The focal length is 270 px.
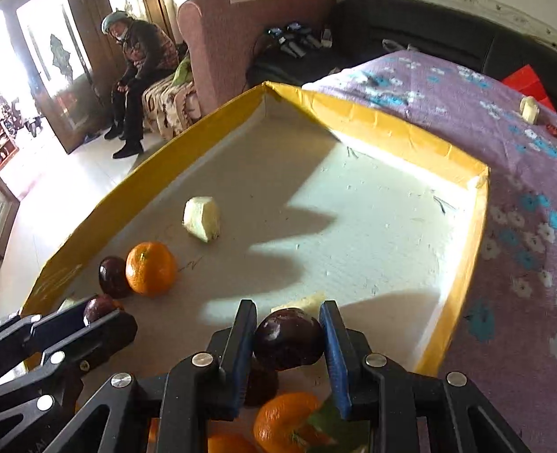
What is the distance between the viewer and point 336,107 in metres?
0.229

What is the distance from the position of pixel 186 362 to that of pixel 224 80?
1277mm

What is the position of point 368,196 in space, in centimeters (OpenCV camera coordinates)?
(7.0, -2.3, 20.3)

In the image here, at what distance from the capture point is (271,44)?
3.504 feet

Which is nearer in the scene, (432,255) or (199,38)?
(432,255)

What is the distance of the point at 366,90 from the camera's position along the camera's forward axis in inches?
12.60

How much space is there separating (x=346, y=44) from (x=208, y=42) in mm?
729

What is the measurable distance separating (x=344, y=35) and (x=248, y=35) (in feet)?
1.743

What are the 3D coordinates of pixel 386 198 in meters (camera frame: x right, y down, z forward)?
(0.085, -0.023, 0.201)

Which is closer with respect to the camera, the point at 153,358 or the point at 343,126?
the point at 153,358

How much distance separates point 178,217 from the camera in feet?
0.675

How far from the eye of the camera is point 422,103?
30.3 centimetres

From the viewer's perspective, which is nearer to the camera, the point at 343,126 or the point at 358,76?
the point at 343,126

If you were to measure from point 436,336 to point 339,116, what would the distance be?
0.199 metres

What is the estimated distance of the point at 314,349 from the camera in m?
0.096

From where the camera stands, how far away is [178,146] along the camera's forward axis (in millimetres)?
211

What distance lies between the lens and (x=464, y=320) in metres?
0.138
